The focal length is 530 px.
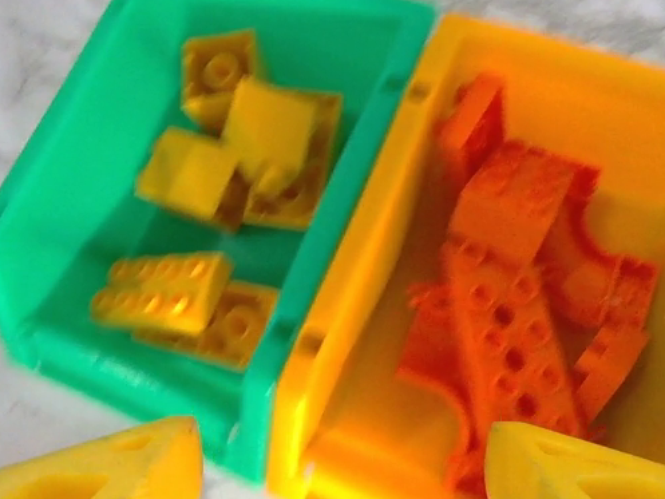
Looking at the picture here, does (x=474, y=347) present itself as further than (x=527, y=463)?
Yes

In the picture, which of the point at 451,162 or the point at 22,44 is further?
the point at 22,44

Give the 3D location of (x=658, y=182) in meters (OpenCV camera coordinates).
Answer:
(0.128, -0.026, 0.202)

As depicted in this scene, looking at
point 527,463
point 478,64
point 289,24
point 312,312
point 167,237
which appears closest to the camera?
point 527,463

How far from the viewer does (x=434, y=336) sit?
208mm

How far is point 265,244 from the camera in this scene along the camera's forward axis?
0.801 ft

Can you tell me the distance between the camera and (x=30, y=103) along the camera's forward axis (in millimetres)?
289

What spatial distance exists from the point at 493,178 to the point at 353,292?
2.65 inches

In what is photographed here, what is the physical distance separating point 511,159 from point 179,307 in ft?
0.448

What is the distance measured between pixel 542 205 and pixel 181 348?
149mm

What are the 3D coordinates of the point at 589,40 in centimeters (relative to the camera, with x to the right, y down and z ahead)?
(12.6, -10.3, 25.4)

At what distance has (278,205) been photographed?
8.90 inches

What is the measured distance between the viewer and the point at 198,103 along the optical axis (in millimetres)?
223

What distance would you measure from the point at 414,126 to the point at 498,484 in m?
0.114

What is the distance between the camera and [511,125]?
20.7cm

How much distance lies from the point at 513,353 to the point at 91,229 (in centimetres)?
17.5

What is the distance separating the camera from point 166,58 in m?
0.225

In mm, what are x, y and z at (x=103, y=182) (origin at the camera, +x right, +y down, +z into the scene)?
(-95, -28, 218)

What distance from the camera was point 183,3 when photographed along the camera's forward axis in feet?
0.708

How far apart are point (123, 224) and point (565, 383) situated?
0.634 ft

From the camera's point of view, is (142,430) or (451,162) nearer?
(142,430)

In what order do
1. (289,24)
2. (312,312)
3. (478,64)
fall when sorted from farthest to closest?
(289,24) > (478,64) > (312,312)

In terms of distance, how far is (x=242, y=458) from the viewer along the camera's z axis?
0.184 metres
